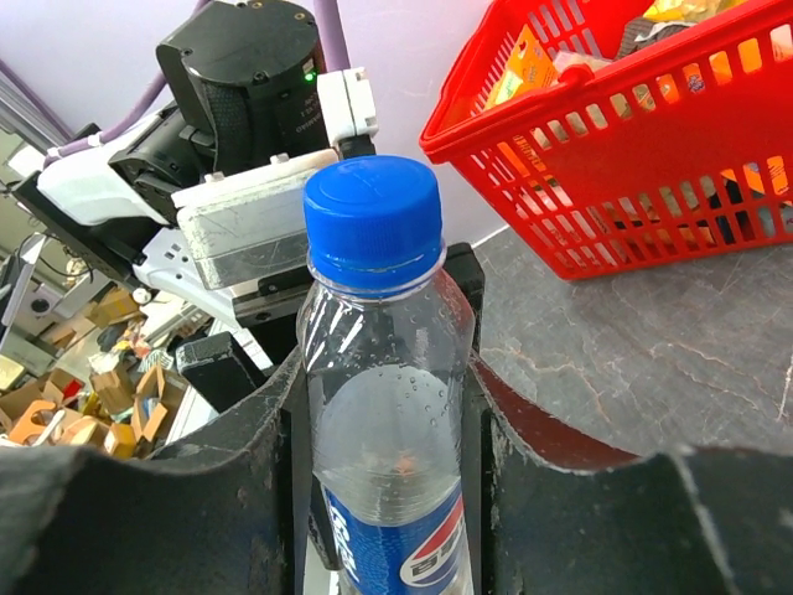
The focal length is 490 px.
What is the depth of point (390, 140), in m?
0.698
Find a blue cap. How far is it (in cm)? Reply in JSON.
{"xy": [373, 207], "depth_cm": 9.7}
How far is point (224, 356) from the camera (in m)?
0.179
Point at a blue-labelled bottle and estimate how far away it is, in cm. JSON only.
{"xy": [387, 321], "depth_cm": 11.1}
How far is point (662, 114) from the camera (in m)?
0.348
